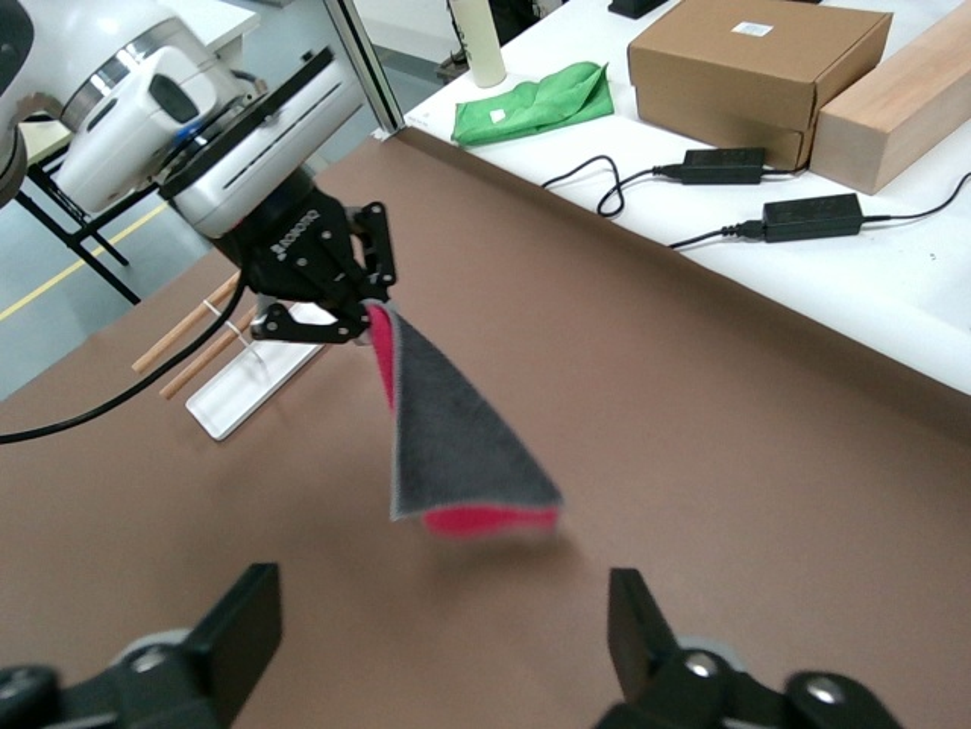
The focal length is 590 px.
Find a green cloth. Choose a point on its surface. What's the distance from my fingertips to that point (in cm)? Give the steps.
Where the fingertips would meet: pixel (450, 580), depth: about 16.4 cm
Green cloth: pixel (531, 107), depth: about 105.5 cm
Ahead = object depth - fingertip depth = 105.5 - 16.4 = 89.1 cm
Right of the fingertips: about 8.7 cm
Down from the fingertips: about -52.8 cm
Distance = sqrt(ahead^2 + right^2 + down^2) = sqrt(89.1^2 + 8.7^2 + (-52.8)^2) = 103.9 cm
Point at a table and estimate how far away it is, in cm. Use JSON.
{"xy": [304, 532], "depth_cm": 68.3}
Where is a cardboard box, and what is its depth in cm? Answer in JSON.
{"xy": [750, 69], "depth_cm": 77.3}
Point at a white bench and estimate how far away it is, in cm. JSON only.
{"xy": [850, 257], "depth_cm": 71.0}
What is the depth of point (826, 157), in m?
0.784
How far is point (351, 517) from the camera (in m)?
0.678
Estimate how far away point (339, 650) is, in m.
0.588
